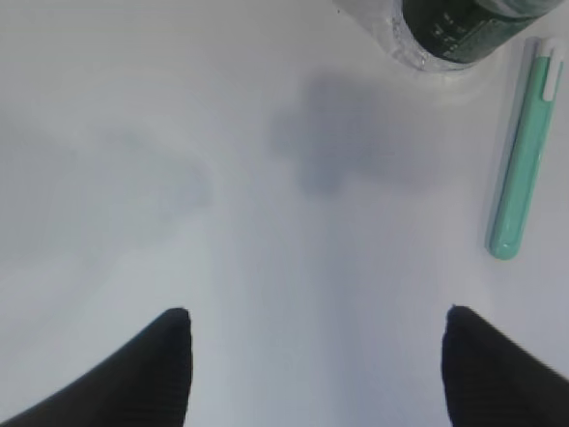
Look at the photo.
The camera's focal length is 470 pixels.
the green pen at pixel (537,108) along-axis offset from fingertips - 0.173 metres
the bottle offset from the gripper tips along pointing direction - 0.129 metres
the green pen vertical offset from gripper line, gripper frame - up by 0.036 metres
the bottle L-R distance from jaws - right by 0.062 metres
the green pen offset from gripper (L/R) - right by 0.124 metres
